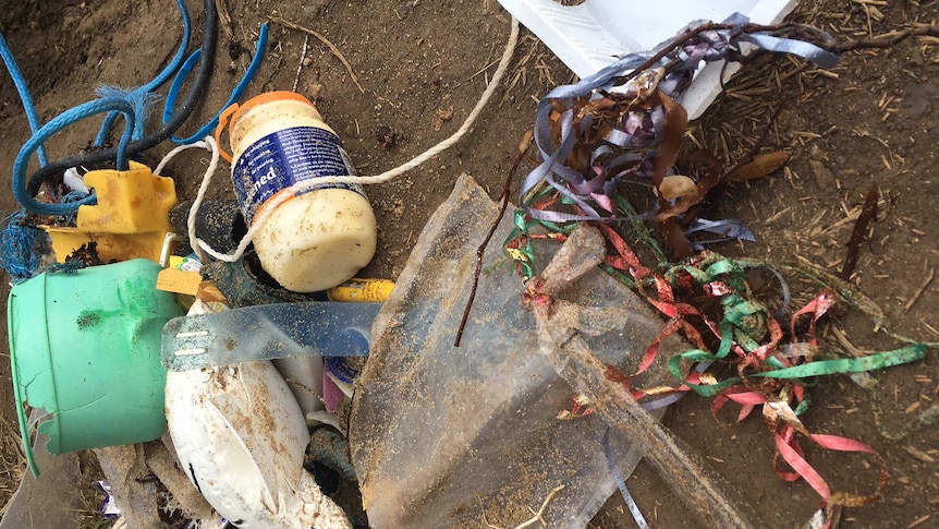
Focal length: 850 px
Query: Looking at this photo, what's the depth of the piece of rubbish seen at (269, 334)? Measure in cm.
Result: 61.8 centimeters.
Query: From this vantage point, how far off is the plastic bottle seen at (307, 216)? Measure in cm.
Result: 58.7 centimeters.
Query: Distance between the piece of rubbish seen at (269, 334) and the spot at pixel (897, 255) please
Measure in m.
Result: 0.416 meters.
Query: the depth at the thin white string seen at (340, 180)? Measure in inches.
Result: 23.4 inches.
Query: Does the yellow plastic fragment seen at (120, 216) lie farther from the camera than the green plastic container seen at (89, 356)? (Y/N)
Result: Y.
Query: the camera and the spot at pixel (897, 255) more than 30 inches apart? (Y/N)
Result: N.
